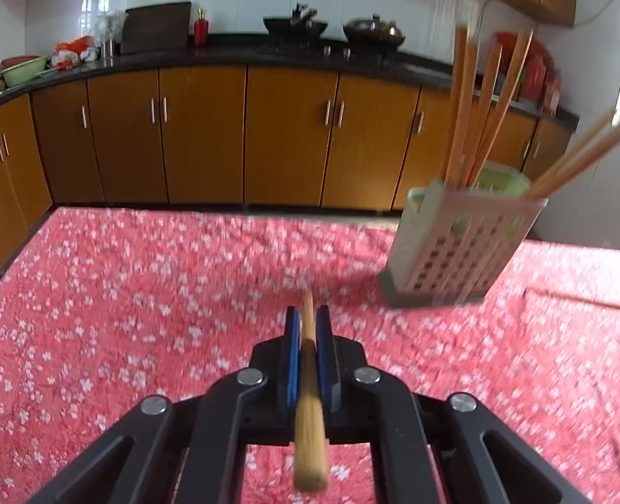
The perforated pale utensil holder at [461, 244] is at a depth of 9.9in.
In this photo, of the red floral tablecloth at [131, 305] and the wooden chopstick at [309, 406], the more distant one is the red floral tablecloth.
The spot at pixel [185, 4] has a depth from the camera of 46.5in.
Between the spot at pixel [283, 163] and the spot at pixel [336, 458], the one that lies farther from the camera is the spot at pixel [283, 163].
